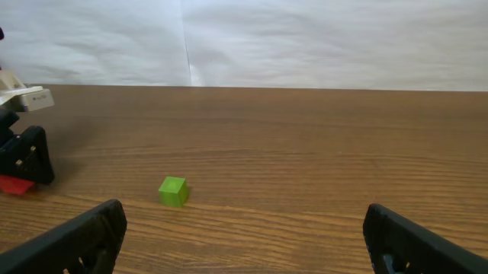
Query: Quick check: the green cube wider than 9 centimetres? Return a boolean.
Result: False
